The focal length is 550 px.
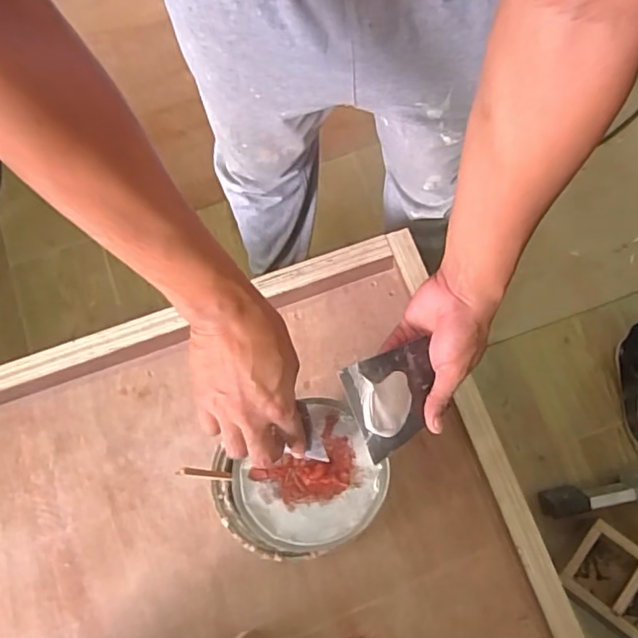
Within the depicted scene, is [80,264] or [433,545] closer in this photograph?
[433,545]

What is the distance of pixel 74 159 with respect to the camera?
376 mm

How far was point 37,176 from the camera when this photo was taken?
14.95 inches

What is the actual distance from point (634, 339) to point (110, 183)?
3.158ft

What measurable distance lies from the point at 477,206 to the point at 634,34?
0.477 feet

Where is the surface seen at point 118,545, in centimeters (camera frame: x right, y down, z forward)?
(-26.1, 30.4, 73.7)

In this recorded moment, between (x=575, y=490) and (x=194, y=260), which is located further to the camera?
(x=575, y=490)

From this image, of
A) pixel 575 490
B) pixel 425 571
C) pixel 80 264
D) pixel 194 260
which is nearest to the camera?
pixel 194 260

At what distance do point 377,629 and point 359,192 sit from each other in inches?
36.73

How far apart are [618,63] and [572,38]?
1.12 inches

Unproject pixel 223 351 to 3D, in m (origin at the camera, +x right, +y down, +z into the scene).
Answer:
(-0.073, 0.029, 0.458)

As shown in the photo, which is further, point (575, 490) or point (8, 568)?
point (575, 490)

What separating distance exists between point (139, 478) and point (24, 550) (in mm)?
177

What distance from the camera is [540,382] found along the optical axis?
43.13 inches

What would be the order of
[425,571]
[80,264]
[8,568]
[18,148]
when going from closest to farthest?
1. [18,148]
2. [425,571]
3. [8,568]
4. [80,264]

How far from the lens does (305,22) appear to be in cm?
57.0

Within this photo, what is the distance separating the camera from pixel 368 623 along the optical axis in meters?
0.67

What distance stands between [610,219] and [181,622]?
1.17m

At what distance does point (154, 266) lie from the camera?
42.8 cm

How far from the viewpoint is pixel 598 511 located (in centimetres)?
95.3

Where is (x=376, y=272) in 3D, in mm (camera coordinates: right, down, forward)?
(91, -63, 833)

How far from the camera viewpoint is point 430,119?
2.151ft

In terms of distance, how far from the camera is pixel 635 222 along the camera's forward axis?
1199 mm
